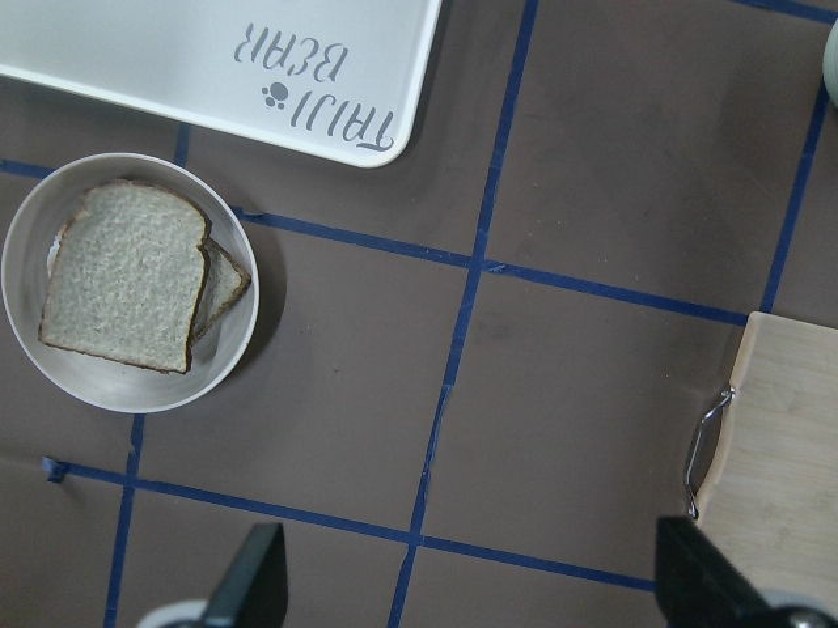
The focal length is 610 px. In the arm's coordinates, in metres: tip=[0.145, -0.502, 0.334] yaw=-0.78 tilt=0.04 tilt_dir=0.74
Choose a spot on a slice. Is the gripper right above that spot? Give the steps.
Slice: pixel (128, 268)
Spot straight below the gripper: (437, 356)
Offset right in the picture ≈ -0.226 m
Offset up in the picture ≈ 0.076 m
Picture right, in the arm's axes = (cos(yaw), sin(yaw)) = (cos(-0.78), sin(-0.78)) = (0.711, -0.703)
Picture up, in the arm's axes = (-sin(yaw), cos(yaw)) = (0.703, 0.711)
Move = offset right × picture right + offset up × picture up = -0.226 × (0.711, -0.703) + 0.076 × (0.703, 0.711) = (-0.107, 0.213) m
Goal = tip + move = (0.145, -0.502) + (-0.107, 0.213) = (0.038, -0.289) m
Length of the move = √((-0.107)² + 0.213²) = 0.238 m
Lined up (within 0.02 m)? 0.238 ≥ 0.02, so no
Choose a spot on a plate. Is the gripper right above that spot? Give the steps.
Plate: pixel (109, 385)
Spot straight below the gripper: (437, 356)
Offset right in the picture ≈ -0.266 m
Offset up in the picture ≈ -0.017 m
Picture right, in the arm's axes = (cos(yaw), sin(yaw)) = (cos(-0.78), sin(-0.78)) = (0.711, -0.703)
Picture up, in the arm's axes = (-sin(yaw), cos(yaw)) = (0.703, 0.711)
Move = offset right × picture right + offset up × picture up = -0.266 × (0.711, -0.703) + (-0.017) × (0.703, 0.711) = (-0.201, 0.175) m
Goal = tip + move = (0.145, -0.502) + (-0.201, 0.175) = (-0.056, -0.327) m
Length of the move = √((-0.201)² + 0.175²) = 0.267 m
Lined up (within 0.02 m)? 0.267 ≥ 0.02, so no
